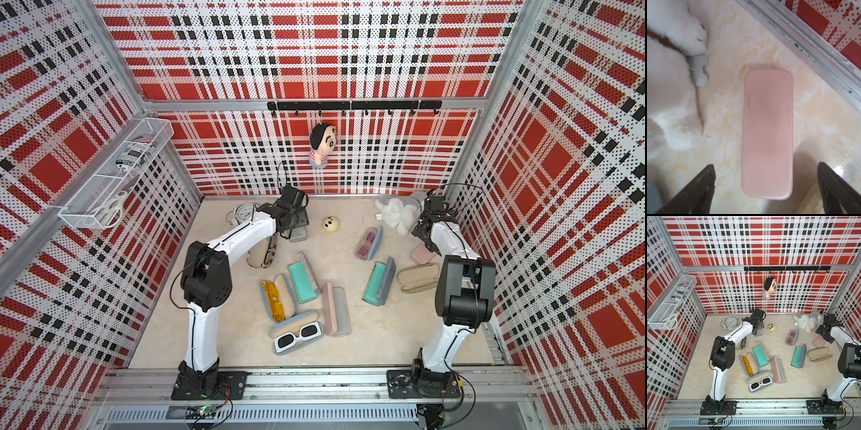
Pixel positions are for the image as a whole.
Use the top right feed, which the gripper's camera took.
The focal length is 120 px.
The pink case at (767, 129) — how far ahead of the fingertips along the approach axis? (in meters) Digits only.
0.072

